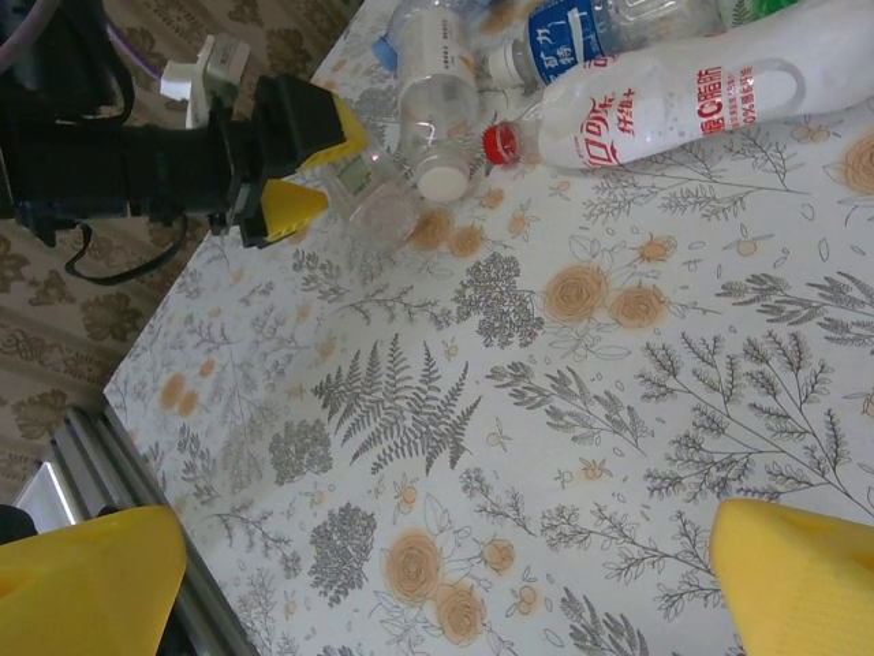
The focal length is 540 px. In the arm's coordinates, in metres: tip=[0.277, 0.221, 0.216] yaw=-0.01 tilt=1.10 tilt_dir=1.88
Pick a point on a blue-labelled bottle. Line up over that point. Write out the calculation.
Blue-labelled bottle: pixel (568, 33)
Where the gripper would land: (683, 606)
Gap right in the picture ≈ 0.026 m (measured in the arm's xy plane; from this camera angle, the point appears left of the landing spot)
Gap up in the picture ≈ 0.341 m
Picture right, in the arm's axes = (cos(yaw), sin(yaw)) = (cos(-0.01), sin(-0.01)) = (1.000, -0.010)
Picture up, in the arm's axes = (-sin(yaw), cos(yaw)) = (0.010, 1.000)
Move = gap right × picture right + gap up × picture up = 0.026 × (1.000, -0.010) + 0.341 × (0.010, 1.000) = (0.029, 0.341) m
New position = tip + move = (0.277, 0.221) + (0.029, 0.341) = (0.306, 0.562) m
Length of the move = √(0.029² + 0.341²) = 0.342 m
Lined up before moving (within 0.02 m)? 0.342 ≥ 0.02, so no
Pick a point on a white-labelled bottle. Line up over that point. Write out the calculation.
White-labelled bottle: pixel (642, 103)
Where the gripper would land: (683, 606)
Gap right in the picture ≈ 0.052 m (measured in the arm's xy plane; from this camera angle, the point appears left of the landing spot)
Gap up in the picture ≈ 0.260 m
Picture right, in the arm's axes = (cos(yaw), sin(yaw)) = (cos(-0.01), sin(-0.01)) = (1.000, -0.010)
Picture up, in the arm's axes = (-sin(yaw), cos(yaw)) = (0.010, 1.000)
Move = gap right × picture right + gap up × picture up = 0.052 × (1.000, -0.010) + 0.260 × (0.010, 1.000) = (0.055, 0.259) m
New position = tip + move = (0.277, 0.221) + (0.055, 0.259) = (0.332, 0.480) m
Length of the move = √(0.055² + 0.259²) = 0.265 m
Lined up before moving (within 0.02 m)? 0.265 ≥ 0.02, so no
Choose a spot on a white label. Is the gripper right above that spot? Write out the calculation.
White label: pixel (434, 48)
Where the gripper would land: (683, 606)
Gap right in the picture ≈ -0.075 m
Gap up in the picture ≈ 0.401 m
Picture right, in the arm's axes = (cos(yaw), sin(yaw)) = (cos(-0.01), sin(-0.01)) = (1.000, -0.010)
Picture up, in the arm's axes = (-sin(yaw), cos(yaw)) = (0.010, 1.000)
Move = gap right × picture right + gap up × picture up = -0.075 × (1.000, -0.010) + 0.401 × (0.010, 1.000) = (-0.071, 0.402) m
New position = tip + move = (0.277, 0.221) + (-0.071, 0.402) = (0.206, 0.623) m
Length of the move = √((-0.071)² + 0.402²) = 0.408 m
Lined up (within 0.02 m)? 0.408 ≥ 0.02, so no
